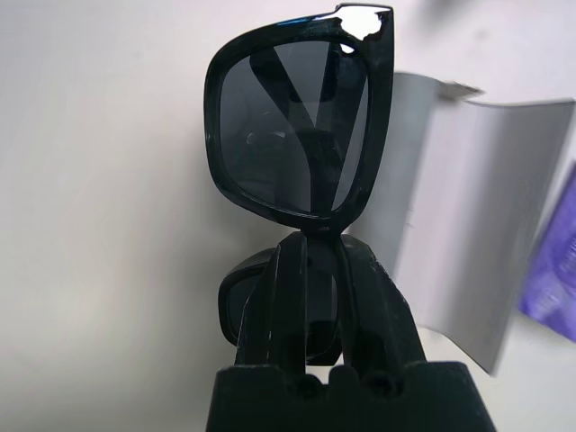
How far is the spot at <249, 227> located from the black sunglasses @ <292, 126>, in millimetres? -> roughly 90 mm
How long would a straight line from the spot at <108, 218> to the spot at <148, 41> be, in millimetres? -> roughly 81 mm
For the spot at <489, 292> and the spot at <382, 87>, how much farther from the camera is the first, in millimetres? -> roughly 103 mm
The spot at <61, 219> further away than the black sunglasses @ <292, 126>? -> yes
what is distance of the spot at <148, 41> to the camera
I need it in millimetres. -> roughly 152 mm
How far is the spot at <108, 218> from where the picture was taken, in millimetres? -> roughly 166 mm
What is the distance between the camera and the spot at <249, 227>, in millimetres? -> roughly 190 mm
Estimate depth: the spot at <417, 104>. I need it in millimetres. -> roughly 172 mm
